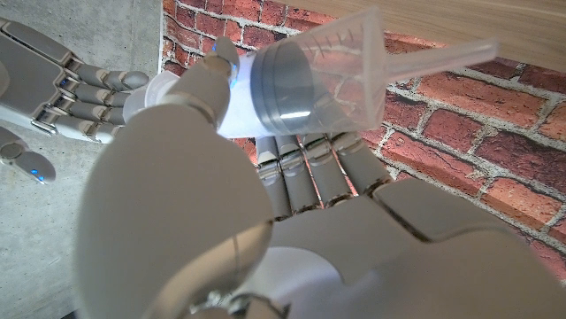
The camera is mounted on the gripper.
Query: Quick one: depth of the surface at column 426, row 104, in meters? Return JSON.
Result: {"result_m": 0.42}
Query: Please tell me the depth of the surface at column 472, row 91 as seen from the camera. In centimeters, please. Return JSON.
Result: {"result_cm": 39}
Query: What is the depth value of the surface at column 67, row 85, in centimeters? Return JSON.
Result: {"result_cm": 22}
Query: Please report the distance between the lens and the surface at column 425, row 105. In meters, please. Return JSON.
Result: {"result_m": 0.42}
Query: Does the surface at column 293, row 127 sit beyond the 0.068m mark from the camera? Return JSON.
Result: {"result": true}
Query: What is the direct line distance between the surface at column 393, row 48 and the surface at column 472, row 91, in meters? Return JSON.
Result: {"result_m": 0.18}
